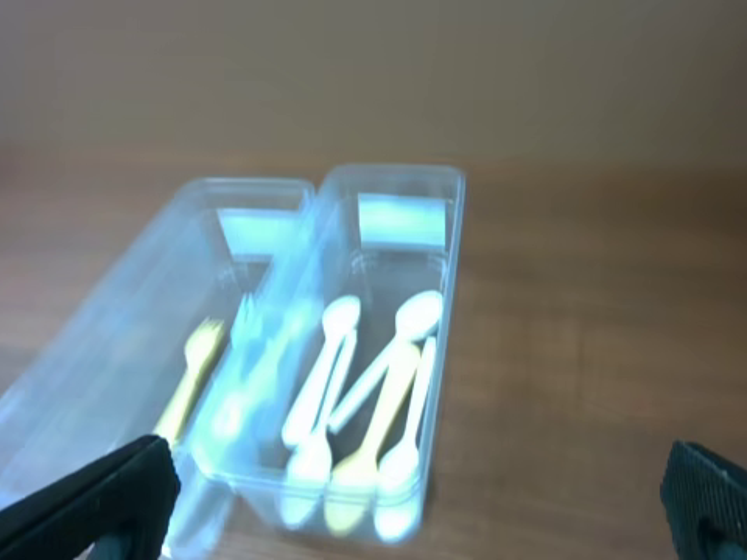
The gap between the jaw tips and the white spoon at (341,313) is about 38.7 cm.
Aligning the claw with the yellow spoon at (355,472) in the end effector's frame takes 4.6 cm to the left and 20.0 cm down.
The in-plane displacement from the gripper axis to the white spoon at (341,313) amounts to 7.5 cm to the left and 15.6 cm down.
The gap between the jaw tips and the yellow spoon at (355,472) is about 28.2 cm.
